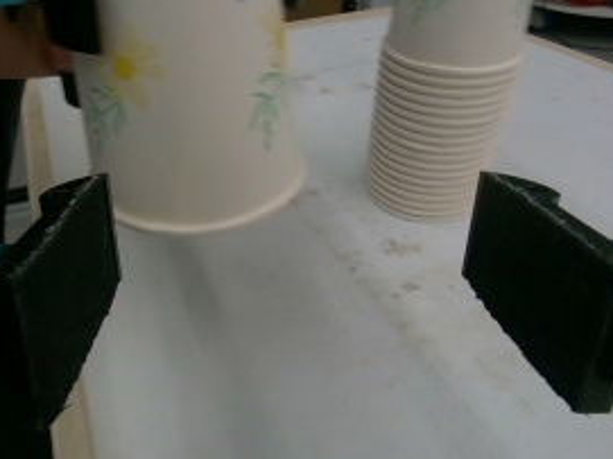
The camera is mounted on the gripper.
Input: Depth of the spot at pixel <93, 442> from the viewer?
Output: Approx. 184 mm.
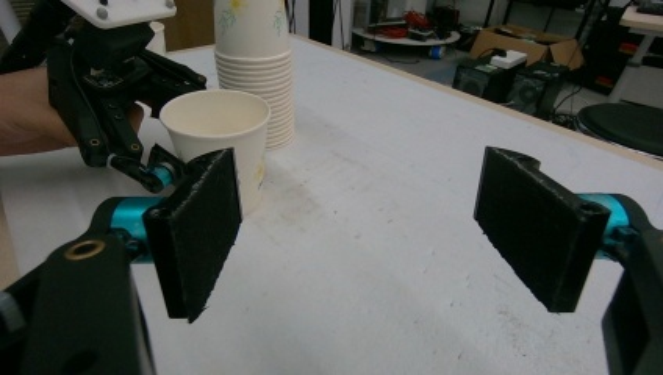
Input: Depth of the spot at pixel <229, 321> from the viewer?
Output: Approx. 198 mm.
